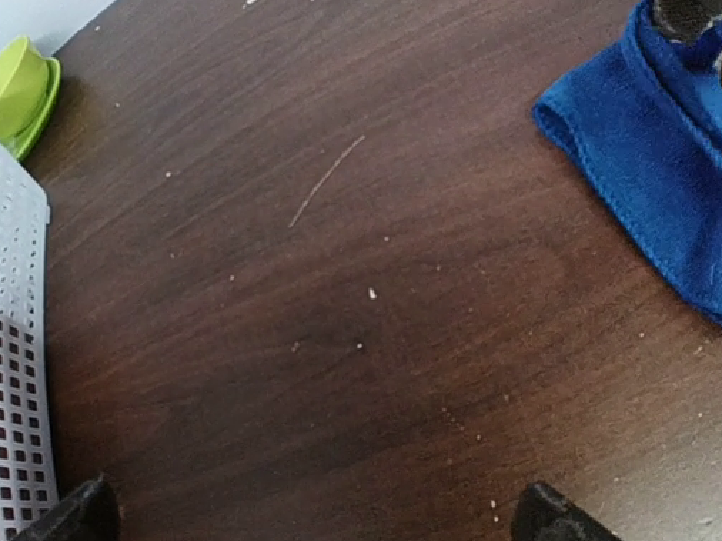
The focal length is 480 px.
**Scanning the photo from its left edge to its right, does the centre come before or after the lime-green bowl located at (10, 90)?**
after

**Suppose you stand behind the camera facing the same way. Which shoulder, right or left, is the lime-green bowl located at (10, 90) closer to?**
left

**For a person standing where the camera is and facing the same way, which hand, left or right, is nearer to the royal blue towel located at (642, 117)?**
right

